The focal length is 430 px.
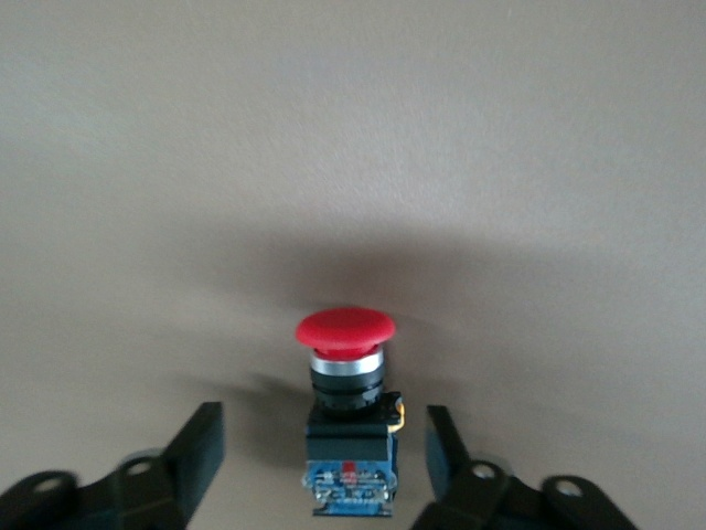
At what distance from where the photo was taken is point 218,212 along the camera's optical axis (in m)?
0.180

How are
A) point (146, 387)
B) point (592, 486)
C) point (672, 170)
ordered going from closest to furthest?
point (592, 486) < point (672, 170) < point (146, 387)

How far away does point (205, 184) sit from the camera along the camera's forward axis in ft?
0.588

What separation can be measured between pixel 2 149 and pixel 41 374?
103 millimetres

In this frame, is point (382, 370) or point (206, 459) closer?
point (206, 459)

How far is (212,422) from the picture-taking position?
14.3 centimetres

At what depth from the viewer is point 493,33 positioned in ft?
0.527

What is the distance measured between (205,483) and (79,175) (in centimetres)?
14.0

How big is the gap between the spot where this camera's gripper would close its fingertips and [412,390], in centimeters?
3.9

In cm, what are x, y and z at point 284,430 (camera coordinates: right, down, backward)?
(-3.2, 7.2, -18.9)

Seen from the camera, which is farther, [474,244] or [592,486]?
[474,244]

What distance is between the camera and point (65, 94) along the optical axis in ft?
0.593

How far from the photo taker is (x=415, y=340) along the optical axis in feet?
0.584

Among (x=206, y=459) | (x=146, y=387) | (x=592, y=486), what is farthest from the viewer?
(x=146, y=387)

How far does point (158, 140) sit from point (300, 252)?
7.7cm

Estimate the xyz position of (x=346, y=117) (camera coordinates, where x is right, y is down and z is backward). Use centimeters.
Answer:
(-0.4, -5.9, -17.0)

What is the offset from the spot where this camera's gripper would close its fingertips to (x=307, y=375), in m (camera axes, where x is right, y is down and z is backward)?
(-0.010, -0.012, -0.021)

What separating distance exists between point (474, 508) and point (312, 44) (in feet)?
0.543

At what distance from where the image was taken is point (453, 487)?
0.340 feet

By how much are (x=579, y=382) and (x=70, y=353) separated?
225mm

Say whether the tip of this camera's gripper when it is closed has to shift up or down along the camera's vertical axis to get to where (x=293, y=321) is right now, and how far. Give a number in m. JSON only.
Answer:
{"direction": "up", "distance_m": 0.036}

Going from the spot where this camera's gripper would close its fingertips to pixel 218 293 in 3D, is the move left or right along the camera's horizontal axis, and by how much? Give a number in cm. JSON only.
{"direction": "left", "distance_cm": 4.8}

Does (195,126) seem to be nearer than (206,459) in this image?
No

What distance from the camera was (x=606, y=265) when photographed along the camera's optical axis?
0.167 meters

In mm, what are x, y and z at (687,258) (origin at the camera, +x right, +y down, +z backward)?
(128, -3, -163)

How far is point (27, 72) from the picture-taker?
0.181m

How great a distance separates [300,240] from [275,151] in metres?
0.037
